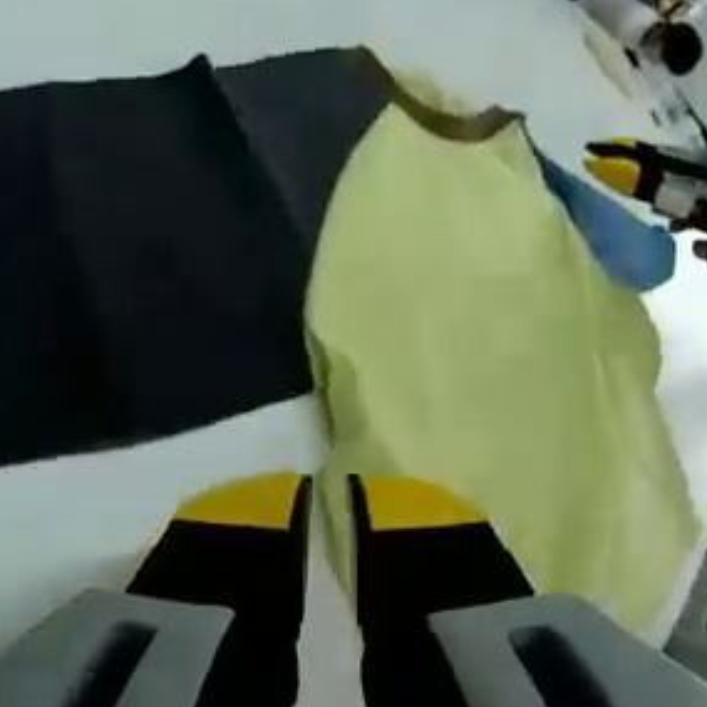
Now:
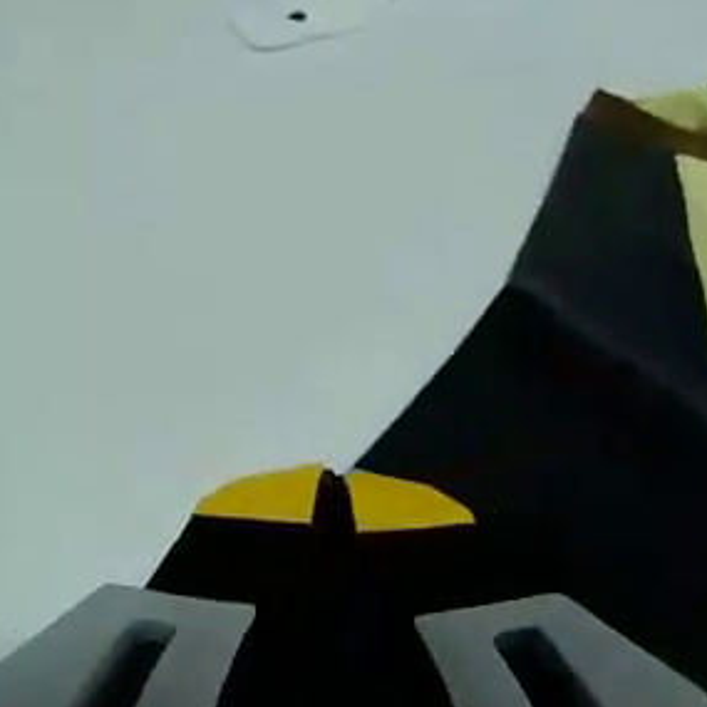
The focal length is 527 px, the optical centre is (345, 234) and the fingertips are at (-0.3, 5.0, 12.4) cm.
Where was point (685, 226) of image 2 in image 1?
[364, 134]
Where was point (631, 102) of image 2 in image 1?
[382, 64]
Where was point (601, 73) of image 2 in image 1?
[382, 47]
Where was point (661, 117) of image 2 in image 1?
[396, 80]
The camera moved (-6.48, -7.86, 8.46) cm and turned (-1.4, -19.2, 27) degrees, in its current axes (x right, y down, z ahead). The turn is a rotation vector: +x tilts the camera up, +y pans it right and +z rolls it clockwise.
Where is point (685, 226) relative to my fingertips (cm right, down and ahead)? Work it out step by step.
In image 1: (364, 134)
Lens distortion: too large to triangulate
Depth by eye: about 18.2 cm
Right of the camera: about 13.8 cm
Down from the camera: about -0.3 cm
From the fingertips = (right, down, depth) - fingertips = (13.8, -0.3, 18.2) - (-0.3, 5.0, 12.4) = (14.1, -5.3, 5.8) cm
Would the fingertips close on that exact spot? no
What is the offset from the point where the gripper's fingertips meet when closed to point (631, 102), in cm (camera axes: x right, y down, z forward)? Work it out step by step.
In image 1: (382, 64)
Lens distortion: too large to triangulate
Depth by eye: about 23.0 cm
Right of the camera: about 14.3 cm
Down from the camera: about -6.6 cm
From the fingertips = (right, down, depth) - fingertips = (14.3, -6.6, 23.0) - (-0.3, 5.0, 12.4) = (14.6, -11.6, 10.6) cm
Would the fingertips close on that exact spot? no
